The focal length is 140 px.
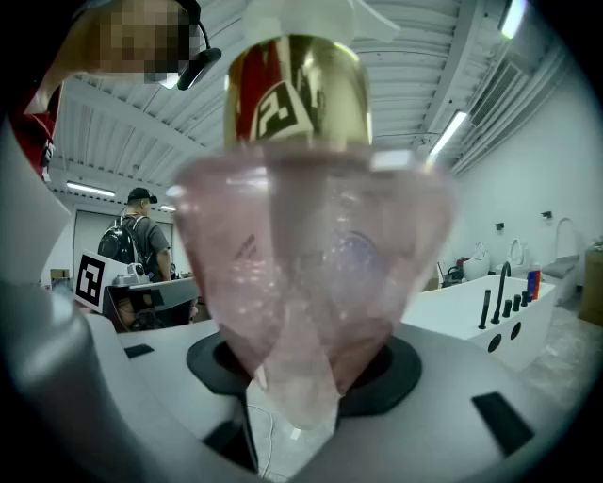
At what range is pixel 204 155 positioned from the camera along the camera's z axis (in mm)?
2165

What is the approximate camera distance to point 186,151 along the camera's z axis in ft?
6.258

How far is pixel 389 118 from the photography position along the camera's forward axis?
1.731 meters

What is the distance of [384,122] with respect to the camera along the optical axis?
183.0 cm

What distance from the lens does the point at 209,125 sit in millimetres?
1599

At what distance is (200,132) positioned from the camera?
165.6 cm

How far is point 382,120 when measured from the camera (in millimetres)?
1799
